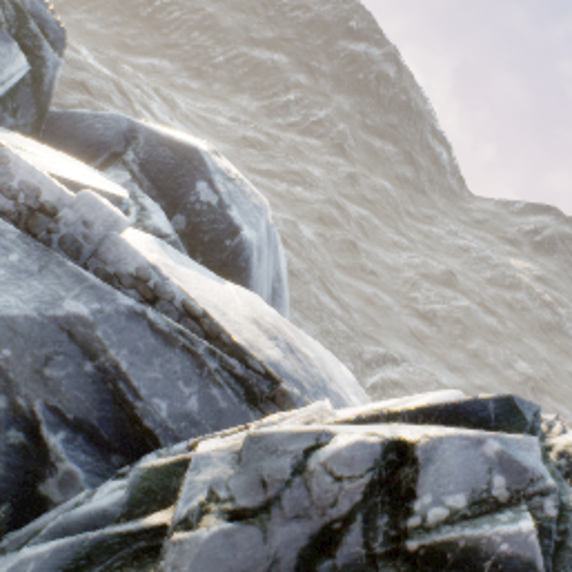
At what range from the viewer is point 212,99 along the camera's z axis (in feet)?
250

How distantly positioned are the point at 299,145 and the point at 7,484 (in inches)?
2777

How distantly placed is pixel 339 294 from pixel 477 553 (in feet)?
141

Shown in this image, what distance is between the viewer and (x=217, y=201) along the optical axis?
20.0 m

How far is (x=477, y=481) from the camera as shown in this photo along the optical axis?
5.86 metres

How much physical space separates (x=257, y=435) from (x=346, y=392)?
10.6 meters

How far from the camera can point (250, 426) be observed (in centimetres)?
796

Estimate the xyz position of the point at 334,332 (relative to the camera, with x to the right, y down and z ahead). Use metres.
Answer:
(2.92, 2.36, 40.44)

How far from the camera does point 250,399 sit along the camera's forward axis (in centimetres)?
983

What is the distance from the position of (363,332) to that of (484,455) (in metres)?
39.5

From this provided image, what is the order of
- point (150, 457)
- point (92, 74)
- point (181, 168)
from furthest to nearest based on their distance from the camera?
1. point (92, 74)
2. point (181, 168)
3. point (150, 457)

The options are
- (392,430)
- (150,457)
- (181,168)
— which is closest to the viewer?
(392,430)

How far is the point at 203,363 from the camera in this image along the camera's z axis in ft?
31.1

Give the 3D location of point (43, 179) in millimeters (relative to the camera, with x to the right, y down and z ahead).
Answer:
(-3464, -1618, 10576)

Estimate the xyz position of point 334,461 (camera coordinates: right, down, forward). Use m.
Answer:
(0.42, 1.36, 5.94)

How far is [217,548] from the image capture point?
5.69 meters

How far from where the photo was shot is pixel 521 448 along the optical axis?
6116 mm

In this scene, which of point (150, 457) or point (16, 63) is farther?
point (16, 63)

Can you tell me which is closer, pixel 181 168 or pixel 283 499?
pixel 283 499

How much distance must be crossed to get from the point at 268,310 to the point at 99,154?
736 cm

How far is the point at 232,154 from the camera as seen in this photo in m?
62.0

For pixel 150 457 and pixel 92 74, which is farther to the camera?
pixel 92 74

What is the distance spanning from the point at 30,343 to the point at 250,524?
4.22 metres
